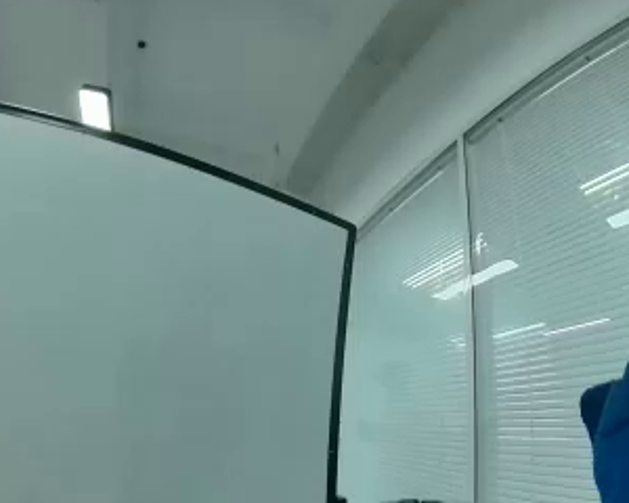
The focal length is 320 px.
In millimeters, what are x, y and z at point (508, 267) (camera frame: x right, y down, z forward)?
(538, 22, 789)

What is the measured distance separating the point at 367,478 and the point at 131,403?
42.18 inches

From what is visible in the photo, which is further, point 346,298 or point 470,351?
point 470,351

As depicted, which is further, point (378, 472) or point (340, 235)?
point (378, 472)

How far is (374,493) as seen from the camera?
1.013 meters

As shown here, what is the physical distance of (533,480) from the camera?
1.570ft

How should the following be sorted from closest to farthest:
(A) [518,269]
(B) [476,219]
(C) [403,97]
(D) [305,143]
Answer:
(A) [518,269]
(B) [476,219]
(C) [403,97]
(D) [305,143]

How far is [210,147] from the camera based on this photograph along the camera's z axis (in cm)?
263.4

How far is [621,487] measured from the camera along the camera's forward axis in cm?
7.2

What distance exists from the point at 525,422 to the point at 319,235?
0.656 m

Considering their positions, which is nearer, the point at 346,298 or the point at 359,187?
the point at 346,298

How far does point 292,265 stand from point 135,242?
0.270 metres

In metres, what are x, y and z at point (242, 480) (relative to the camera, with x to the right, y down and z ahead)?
(-0.140, 0.355, 0.439)

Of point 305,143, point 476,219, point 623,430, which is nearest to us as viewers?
point 623,430

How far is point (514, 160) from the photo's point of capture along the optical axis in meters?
0.894

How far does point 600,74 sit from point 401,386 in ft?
4.071

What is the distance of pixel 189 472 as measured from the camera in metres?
0.419

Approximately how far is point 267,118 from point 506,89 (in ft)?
5.647

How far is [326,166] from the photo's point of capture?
2.695 meters

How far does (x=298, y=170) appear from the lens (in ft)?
9.090

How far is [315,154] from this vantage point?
259.6cm

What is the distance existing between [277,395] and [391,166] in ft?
4.422

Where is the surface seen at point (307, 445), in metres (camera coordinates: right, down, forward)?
(-0.030, 0.336, 0.501)
